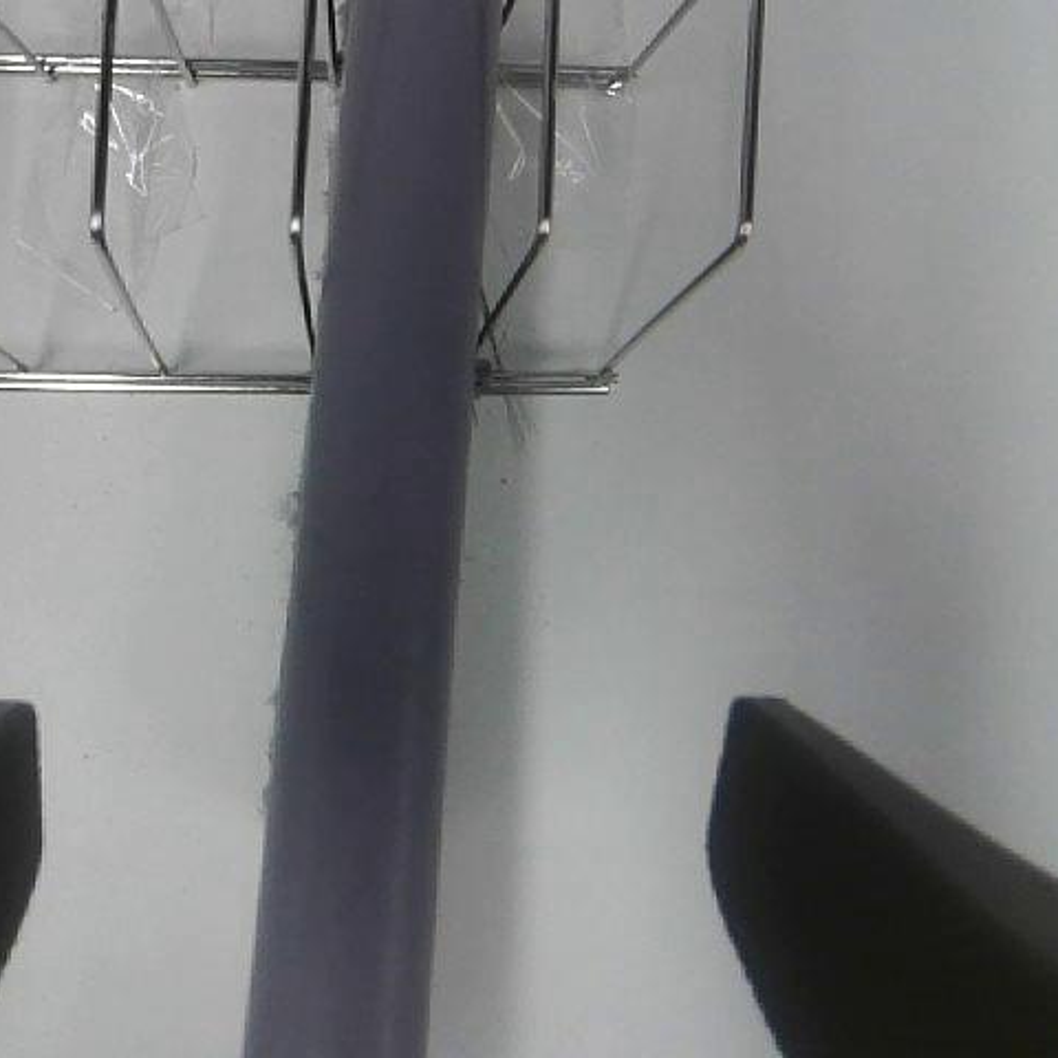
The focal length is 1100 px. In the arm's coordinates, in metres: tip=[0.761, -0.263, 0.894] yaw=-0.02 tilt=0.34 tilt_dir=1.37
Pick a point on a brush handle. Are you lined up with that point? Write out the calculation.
Brush handle: pixel (378, 552)
Where the gripper would land: (349, 678)
Error right in the picture ≈ 0.005 m
Error up in the picture ≈ 0.020 m
Picture right, in the arm's axes = (cos(yaw), sin(yaw)) = (cos(-0.02), sin(-0.02)) = (1.000, -0.020)
Picture up, in the arm's axes = (-sin(yaw), cos(yaw)) = (0.020, 1.000)
Move = error right × picture right + error up × picture up = 0.005 × (1.000, -0.020) + 0.020 × (0.020, 1.000) = (0.005, 0.020) m
Target = tip + move = (0.761, -0.263) + (0.005, 0.020) = (0.766, -0.243) m
Length of the move = √(0.005² + 0.020²) = 0.021 m
Lined up (within 0.02 m)? 0.021 ≥ 0.02, so no
